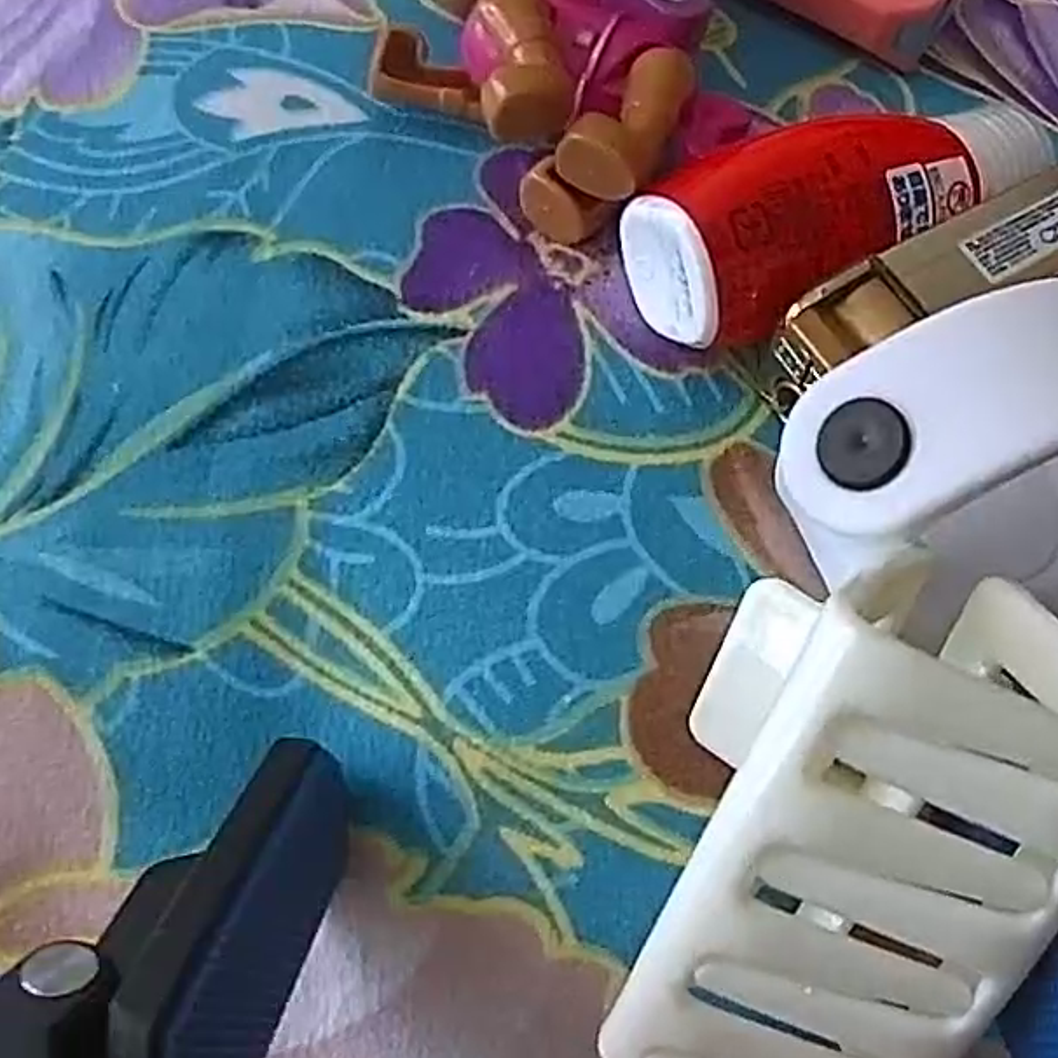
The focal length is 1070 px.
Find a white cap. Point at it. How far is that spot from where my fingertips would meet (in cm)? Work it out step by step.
Where the fingertips would meet: pixel (629, 752), depth ≈ 13.1 cm
White cap: pixel (674, 278), depth ≈ 13.6 cm
Ahead = object depth − fingertip depth = 13.6 − 13.1 = 0.5 cm
Right of the fingertips ≈ 0.6 cm
Down from the fingertips ≈ -6.0 cm
Distance = √(ahead² + right² + down²) = √(0.5² + 0.6² + (-6.0)²) = 6.1 cm
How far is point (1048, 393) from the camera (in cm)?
9.8
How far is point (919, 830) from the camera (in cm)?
7.5
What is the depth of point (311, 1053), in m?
0.102
